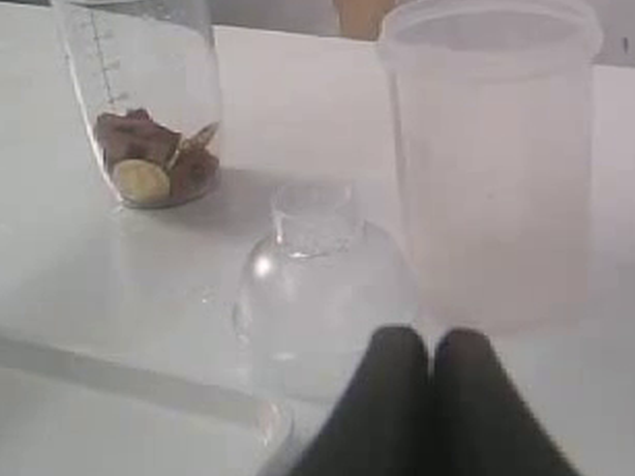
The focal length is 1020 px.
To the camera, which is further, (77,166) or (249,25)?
(249,25)

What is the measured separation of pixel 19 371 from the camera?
0.499 metres

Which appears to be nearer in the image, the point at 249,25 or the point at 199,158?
the point at 199,158

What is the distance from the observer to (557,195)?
456mm

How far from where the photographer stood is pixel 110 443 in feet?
1.463

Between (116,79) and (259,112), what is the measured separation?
0.200 meters

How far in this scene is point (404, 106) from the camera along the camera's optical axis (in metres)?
0.449

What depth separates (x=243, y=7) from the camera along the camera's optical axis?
3.649 ft

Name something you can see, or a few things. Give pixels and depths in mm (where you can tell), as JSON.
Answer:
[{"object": "clear dome cap", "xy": [319, 286]}, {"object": "measuring cup", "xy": [139, 67], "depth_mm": 569}]

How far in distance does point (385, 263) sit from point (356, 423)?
41.4cm

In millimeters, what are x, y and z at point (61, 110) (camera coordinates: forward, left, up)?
(810, 198, 100)

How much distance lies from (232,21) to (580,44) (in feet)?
2.444

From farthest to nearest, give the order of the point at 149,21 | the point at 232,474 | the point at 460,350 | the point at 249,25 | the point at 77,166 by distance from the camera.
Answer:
the point at 249,25, the point at 77,166, the point at 149,21, the point at 232,474, the point at 460,350

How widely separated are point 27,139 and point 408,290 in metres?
0.373

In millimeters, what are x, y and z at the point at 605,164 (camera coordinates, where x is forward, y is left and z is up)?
(624, -180, 45)

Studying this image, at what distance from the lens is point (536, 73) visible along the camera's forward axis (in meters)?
0.422

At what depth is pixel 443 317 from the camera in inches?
19.49

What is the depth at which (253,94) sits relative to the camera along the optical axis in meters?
0.799
